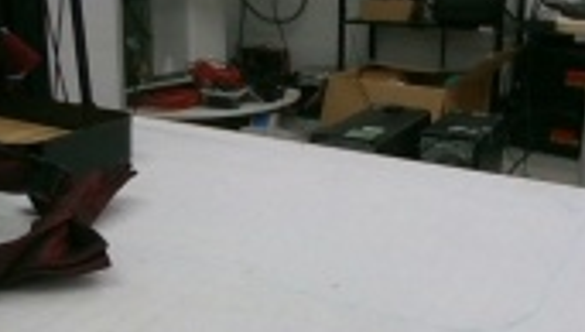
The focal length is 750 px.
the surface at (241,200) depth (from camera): 41 cm
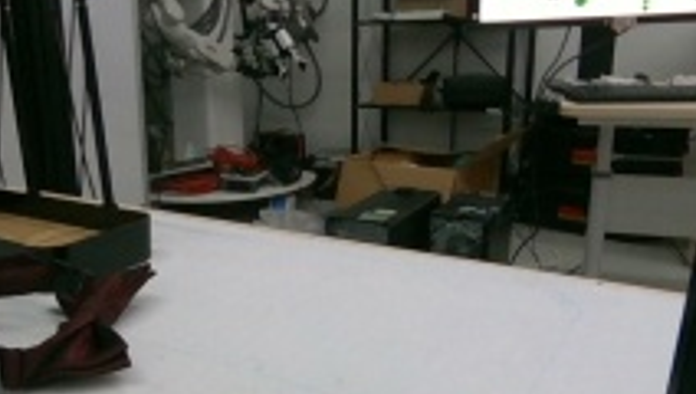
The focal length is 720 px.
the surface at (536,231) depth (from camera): 292 cm
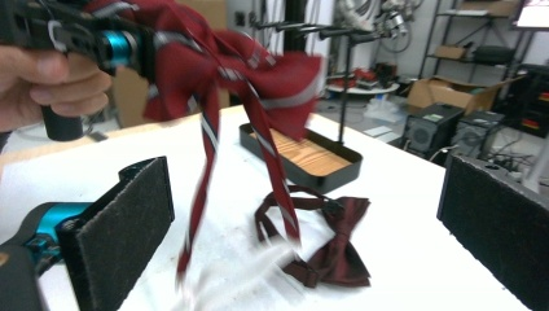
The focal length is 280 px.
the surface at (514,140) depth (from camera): 213 cm
